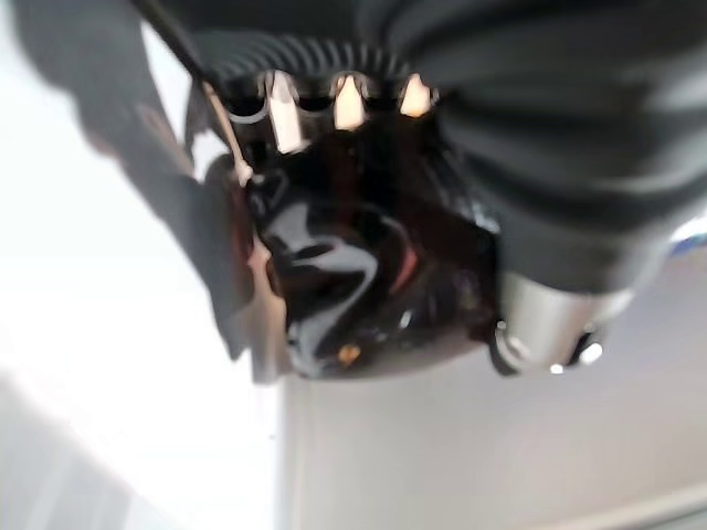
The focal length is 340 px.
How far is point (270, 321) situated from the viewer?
0.632 feet

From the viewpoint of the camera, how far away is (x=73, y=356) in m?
0.076

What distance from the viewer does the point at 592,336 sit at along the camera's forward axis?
0.087 m

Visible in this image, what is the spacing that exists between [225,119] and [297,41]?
0.201 ft

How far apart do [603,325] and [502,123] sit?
5.8 cm

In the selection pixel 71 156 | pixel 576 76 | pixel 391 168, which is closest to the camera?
pixel 576 76

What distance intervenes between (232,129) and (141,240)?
0.051 meters

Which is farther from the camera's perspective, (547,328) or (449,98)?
(547,328)

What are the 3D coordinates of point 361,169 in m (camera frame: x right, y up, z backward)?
(0.000, 0.031, -0.092)

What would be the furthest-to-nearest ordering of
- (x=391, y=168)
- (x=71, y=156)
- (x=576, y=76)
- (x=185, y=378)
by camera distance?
(x=185, y=378) > (x=391, y=168) > (x=71, y=156) > (x=576, y=76)

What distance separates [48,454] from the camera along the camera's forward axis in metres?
0.073

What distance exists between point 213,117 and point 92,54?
0.045 m

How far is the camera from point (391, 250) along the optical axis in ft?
0.304

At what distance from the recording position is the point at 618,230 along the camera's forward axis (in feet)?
0.190

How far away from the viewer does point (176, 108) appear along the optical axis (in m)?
0.099

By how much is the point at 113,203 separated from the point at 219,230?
0.166 feet

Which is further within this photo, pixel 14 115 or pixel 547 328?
pixel 547 328

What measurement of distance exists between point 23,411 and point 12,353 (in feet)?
0.041

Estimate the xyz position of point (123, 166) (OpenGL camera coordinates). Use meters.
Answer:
(-0.057, 0.028, -0.083)

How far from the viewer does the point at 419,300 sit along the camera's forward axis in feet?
0.310

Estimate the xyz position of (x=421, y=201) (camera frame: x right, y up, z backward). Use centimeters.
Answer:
(1.6, 2.2, -9.2)

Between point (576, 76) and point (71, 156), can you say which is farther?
point (71, 156)

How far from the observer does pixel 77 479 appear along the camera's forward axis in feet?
0.267
